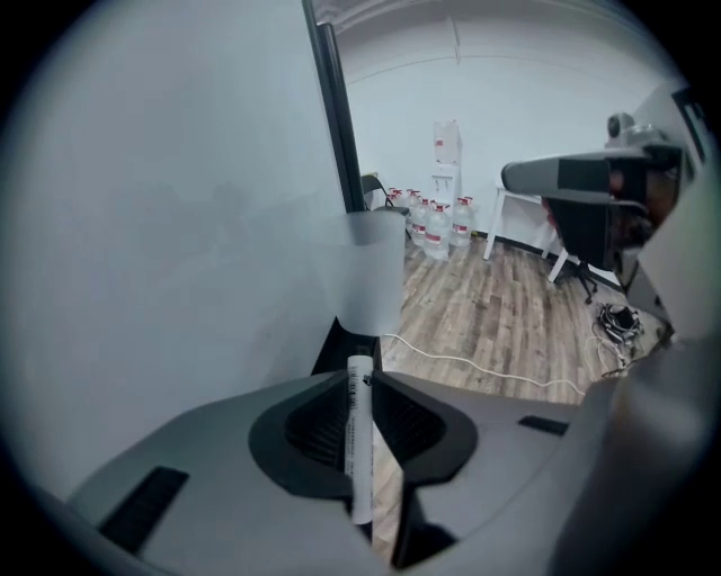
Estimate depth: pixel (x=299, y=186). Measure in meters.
Roughly 0.111 meters from the viewpoint.

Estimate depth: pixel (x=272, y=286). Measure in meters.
Roughly 0.099 meters from the viewpoint.

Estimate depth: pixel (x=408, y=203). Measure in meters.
Roughly 1.984 meters from the viewpoint.

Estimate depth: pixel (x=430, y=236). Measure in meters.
Roughly 1.661 meters from the viewpoint.

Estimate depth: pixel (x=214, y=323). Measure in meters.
Roughly 0.067 meters from the viewpoint.

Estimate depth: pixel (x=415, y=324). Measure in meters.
Roughly 1.188 meters from the viewpoint.

